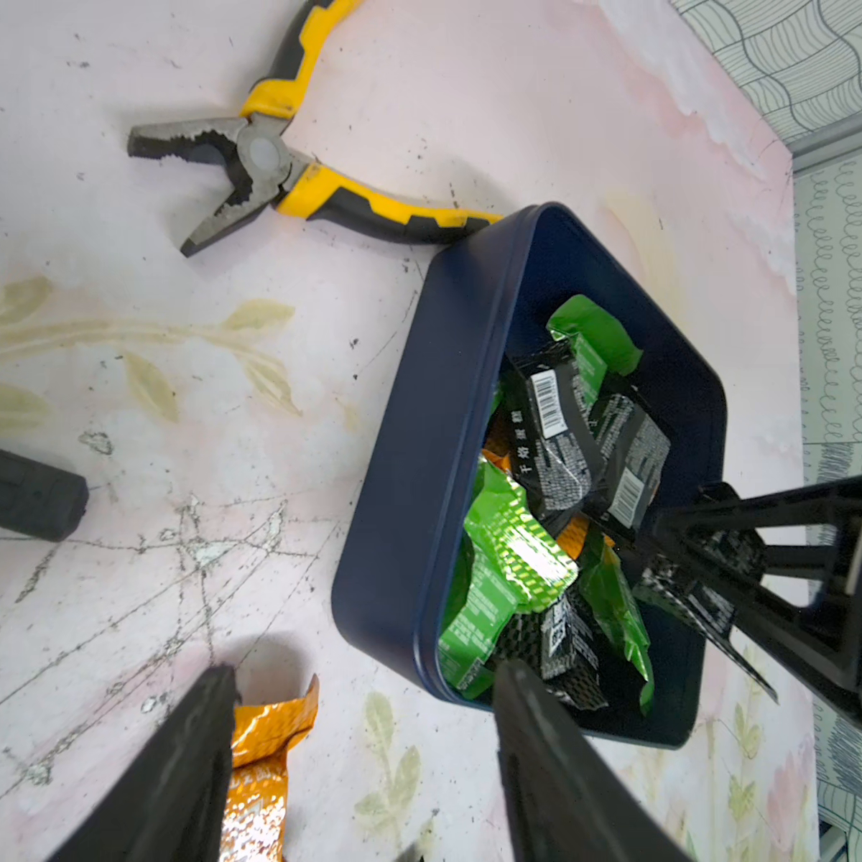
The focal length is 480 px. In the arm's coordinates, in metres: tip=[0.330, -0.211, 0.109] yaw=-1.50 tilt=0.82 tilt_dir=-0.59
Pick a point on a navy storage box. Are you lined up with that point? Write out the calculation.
Navy storage box: pixel (502, 279)
Where the gripper would land if it went straight down: (221, 606)
Error right in the picture ≈ 0.085 m
Error up in the picture ≈ 0.112 m
Picture right, in the arm's axes = (cos(yaw), sin(yaw)) = (cos(-1.50), sin(-1.50)) = (0.071, -0.997)
Picture up, in the arm's axes = (-sin(yaw), cos(yaw)) = (0.997, 0.071)
Move = error right × picture right + error up × picture up = 0.085 × (0.071, -0.997) + 0.112 × (0.997, 0.071) = (0.118, -0.077) m
Goal = tip + move = (0.330, -0.211) + (0.118, -0.077) = (0.448, -0.288) m
Distance to move = √(0.118² + (-0.077)²) = 0.141 m
Lined up (within 0.02 m)? 0.141 ≥ 0.02, so no
